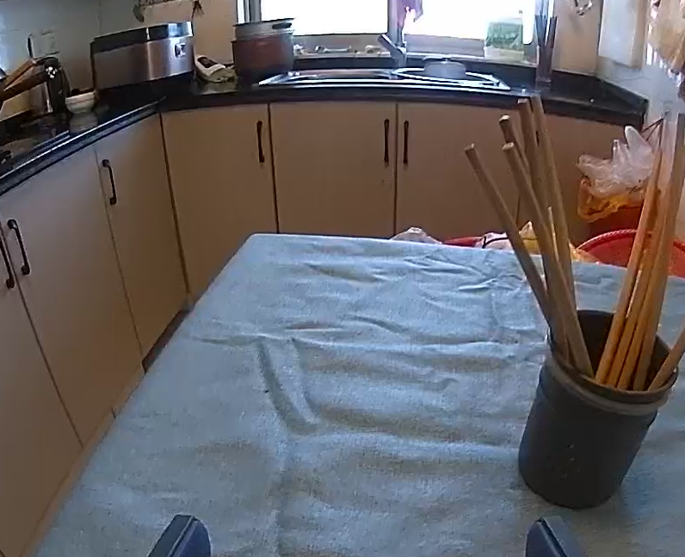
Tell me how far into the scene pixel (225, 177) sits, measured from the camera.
Around 160.3 centimeters.
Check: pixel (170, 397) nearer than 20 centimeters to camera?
No
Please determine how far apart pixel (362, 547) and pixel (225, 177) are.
I get 146.3 centimeters.
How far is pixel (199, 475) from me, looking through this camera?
That's 31.4 centimeters.
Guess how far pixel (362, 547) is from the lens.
I'd say 26.7 centimeters.
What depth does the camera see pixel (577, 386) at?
Approximately 25.1 centimeters.
